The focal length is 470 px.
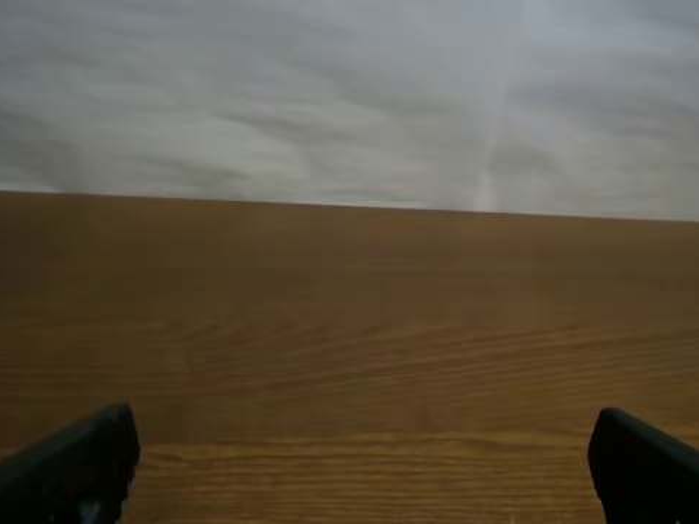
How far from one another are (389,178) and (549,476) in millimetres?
425

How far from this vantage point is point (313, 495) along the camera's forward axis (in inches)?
10.71

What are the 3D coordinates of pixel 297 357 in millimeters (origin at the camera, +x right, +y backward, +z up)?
(-40, -372, -75)

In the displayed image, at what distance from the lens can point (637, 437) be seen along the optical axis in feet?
0.26

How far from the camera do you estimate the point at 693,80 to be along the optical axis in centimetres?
59.5

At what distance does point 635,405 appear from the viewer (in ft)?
1.17

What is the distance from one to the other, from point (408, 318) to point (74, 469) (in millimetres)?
364

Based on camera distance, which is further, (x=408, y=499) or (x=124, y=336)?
(x=124, y=336)

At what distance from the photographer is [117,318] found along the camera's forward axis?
0.40m

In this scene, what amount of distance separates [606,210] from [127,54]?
0.66m

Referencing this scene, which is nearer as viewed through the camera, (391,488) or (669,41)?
(391,488)

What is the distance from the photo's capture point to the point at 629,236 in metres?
0.64

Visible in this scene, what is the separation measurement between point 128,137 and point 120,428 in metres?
0.56

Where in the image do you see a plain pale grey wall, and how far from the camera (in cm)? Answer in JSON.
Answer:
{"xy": [338, 88], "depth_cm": 56.5}

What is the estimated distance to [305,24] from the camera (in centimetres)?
52.7

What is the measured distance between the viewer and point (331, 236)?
0.56 m

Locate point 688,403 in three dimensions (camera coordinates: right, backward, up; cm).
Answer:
(26.7, -36.2, -11.2)

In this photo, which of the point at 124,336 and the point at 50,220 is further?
the point at 50,220
